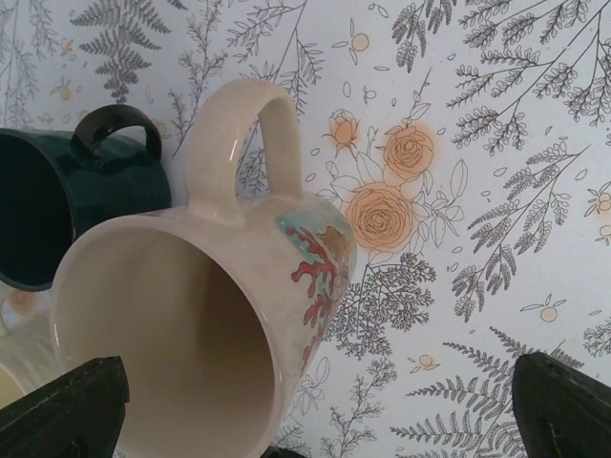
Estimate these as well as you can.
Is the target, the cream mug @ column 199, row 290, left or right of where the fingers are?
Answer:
left
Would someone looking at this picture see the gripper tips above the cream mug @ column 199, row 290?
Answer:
no
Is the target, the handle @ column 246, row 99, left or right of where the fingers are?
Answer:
left
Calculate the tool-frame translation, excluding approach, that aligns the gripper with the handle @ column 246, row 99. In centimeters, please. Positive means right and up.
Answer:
[-2.3, 5.3]
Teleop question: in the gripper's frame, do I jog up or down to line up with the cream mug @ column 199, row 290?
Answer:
down
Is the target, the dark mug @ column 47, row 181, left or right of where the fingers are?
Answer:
left
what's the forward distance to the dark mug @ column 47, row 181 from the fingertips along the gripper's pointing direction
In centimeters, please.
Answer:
17.5
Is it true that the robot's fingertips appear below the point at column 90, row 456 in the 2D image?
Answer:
no
